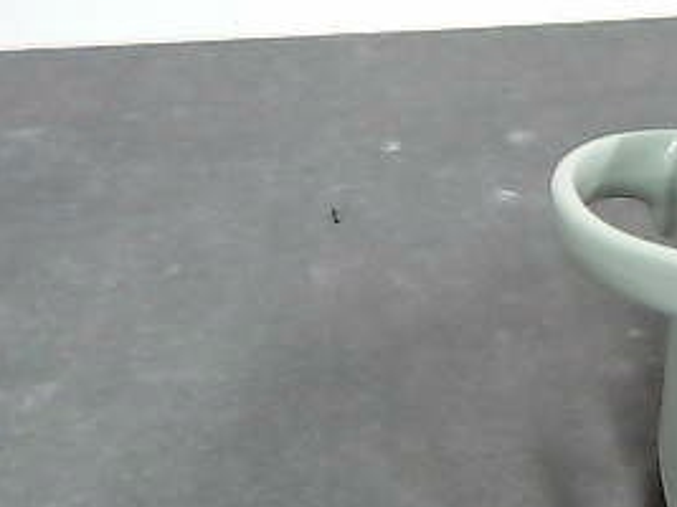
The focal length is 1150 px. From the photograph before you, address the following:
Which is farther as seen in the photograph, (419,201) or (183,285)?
(419,201)

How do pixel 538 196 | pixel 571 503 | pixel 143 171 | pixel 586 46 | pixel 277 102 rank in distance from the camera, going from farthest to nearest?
pixel 586 46 → pixel 277 102 → pixel 143 171 → pixel 538 196 → pixel 571 503

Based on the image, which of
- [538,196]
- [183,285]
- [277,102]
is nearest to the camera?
[183,285]

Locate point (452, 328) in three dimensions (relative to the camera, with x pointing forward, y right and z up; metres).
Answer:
(0.422, 0.041, -0.027)

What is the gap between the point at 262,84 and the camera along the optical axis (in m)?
0.691

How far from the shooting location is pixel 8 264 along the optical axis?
504 mm

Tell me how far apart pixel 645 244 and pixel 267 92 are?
1.629 feet

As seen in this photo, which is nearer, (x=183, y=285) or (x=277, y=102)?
(x=183, y=285)

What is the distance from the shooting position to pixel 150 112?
659 mm

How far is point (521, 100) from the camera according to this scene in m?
0.639

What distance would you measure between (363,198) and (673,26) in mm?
318

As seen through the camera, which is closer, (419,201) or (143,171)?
(419,201)

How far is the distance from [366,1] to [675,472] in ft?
1.803

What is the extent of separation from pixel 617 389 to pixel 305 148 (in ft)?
0.864

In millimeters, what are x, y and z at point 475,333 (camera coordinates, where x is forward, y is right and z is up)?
(419, 49, -29)

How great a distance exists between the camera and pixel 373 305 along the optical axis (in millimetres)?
444

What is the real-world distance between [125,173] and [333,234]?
13.0 centimetres

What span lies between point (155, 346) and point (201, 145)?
0.653ft

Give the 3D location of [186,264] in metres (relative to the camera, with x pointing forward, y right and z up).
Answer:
(0.490, -0.061, -0.005)

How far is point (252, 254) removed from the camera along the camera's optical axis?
49.2cm

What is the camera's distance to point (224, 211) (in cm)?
53.5

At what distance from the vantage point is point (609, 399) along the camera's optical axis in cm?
37.0

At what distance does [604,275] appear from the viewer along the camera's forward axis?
20.2cm
